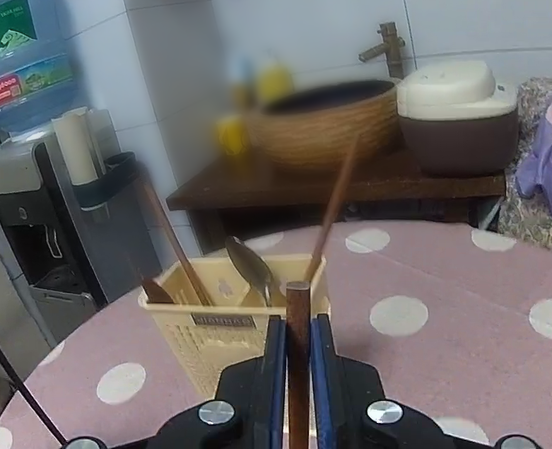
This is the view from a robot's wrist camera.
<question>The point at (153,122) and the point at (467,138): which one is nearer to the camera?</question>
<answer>point at (467,138)</answer>
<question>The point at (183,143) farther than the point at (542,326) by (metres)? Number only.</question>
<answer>0.764</answer>
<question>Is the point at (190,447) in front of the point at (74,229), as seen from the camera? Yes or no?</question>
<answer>Yes</answer>
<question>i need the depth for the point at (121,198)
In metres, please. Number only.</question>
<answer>1.158</answer>
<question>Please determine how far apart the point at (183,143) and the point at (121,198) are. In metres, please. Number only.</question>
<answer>0.232</answer>
